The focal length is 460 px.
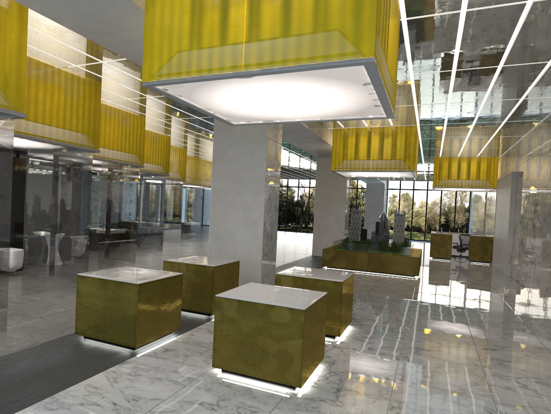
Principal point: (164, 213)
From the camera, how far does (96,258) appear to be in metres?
19.4

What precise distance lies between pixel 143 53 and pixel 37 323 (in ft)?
18.0

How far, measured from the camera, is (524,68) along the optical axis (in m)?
10.4

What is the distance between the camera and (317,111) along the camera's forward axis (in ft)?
26.0

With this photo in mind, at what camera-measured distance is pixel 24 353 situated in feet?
23.6

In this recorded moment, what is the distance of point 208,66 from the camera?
6.09 m

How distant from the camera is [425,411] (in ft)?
18.9

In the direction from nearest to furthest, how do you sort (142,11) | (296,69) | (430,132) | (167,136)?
(296,69) < (142,11) < (430,132) < (167,136)

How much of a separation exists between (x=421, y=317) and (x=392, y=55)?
22.8 feet

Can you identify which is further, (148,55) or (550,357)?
(550,357)

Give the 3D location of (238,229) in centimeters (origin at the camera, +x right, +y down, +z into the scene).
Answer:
(210, 43, 1291)

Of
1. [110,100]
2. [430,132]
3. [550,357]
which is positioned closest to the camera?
[550,357]

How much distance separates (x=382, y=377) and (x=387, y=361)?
892 mm

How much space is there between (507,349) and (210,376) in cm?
620

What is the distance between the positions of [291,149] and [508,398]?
21.1 m

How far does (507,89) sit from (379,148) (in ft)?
20.2

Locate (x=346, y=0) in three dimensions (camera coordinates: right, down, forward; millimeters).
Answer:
(2091, -2429, 5229)

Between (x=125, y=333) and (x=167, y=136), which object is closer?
(x=125, y=333)

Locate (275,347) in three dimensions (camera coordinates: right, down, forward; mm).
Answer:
(1511, 1807, 6230)

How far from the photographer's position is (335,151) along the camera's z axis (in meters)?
19.1

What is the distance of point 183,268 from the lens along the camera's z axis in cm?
1032

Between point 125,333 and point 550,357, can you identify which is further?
point 550,357

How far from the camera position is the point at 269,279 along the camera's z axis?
43.6 feet
